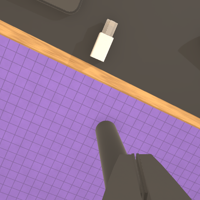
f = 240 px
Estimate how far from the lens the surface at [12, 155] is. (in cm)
Roughly 100.5cm.
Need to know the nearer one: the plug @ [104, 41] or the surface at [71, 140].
The plug @ [104, 41].
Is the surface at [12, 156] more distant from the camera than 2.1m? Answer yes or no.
No.
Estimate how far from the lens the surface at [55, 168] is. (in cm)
Roughly 103.4cm.
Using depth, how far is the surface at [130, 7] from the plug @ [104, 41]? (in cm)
Roughly 4.6cm.
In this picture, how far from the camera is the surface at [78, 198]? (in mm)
Roughly 1080mm.
